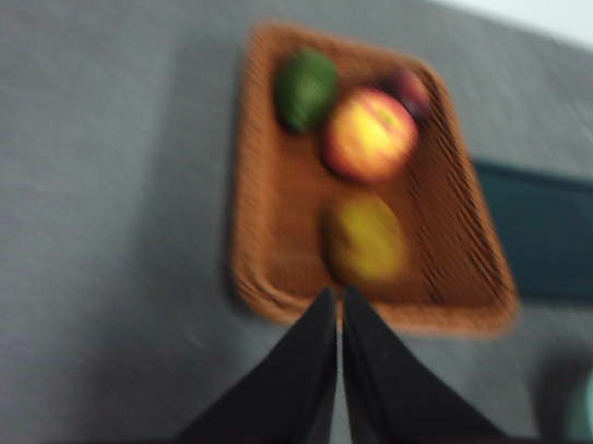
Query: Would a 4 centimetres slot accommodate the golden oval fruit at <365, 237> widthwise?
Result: No.
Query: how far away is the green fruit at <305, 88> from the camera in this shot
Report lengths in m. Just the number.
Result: 0.408
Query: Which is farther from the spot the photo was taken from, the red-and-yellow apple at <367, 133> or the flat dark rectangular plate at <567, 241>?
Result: flat dark rectangular plate
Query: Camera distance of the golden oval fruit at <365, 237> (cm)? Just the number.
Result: 33.8
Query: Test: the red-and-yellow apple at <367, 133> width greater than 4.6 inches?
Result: No.
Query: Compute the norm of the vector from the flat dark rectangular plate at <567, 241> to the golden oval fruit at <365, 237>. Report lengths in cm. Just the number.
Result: 26.4
